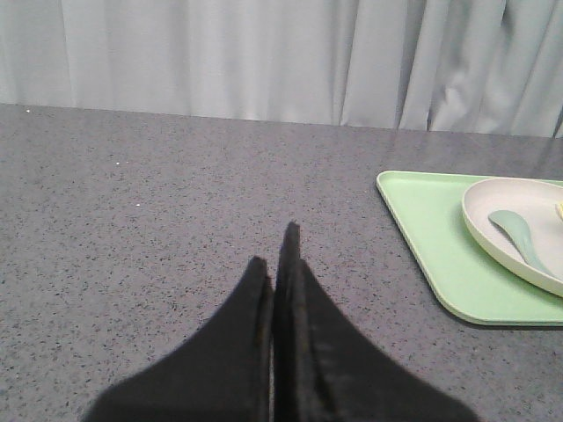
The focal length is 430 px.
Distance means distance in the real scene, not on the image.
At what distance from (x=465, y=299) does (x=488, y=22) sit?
504 mm

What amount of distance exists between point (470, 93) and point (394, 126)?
13.9 centimetres

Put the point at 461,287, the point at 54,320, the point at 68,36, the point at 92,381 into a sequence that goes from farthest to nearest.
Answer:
1. the point at 68,36
2. the point at 461,287
3. the point at 54,320
4. the point at 92,381

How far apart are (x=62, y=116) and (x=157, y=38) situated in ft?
0.617

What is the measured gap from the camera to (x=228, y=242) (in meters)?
0.443

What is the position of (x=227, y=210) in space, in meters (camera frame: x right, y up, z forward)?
(-0.063, -0.022, 0.492)

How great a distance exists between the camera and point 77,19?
63.6cm

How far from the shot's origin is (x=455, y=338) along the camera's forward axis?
0.363 meters

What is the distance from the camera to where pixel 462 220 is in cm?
52.3

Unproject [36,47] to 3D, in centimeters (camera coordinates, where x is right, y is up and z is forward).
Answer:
(-36.6, 21.4, 64.8)

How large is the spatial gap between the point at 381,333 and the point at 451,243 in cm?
16.8

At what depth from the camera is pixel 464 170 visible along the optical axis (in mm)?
658

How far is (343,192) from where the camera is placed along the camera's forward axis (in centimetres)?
55.8

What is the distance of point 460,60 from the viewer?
0.740 metres

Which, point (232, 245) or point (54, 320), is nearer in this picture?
point (54, 320)

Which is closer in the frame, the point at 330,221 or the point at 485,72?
the point at 330,221

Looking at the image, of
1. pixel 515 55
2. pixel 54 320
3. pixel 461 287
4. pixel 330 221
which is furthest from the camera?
pixel 515 55

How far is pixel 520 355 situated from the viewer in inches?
13.94

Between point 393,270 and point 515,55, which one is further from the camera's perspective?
point 515,55

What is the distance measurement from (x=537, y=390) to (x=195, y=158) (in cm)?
45.6

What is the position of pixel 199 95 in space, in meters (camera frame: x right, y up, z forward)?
(-0.138, 0.160, 0.720)

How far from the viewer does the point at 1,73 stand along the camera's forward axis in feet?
2.165

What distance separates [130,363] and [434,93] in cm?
66.7
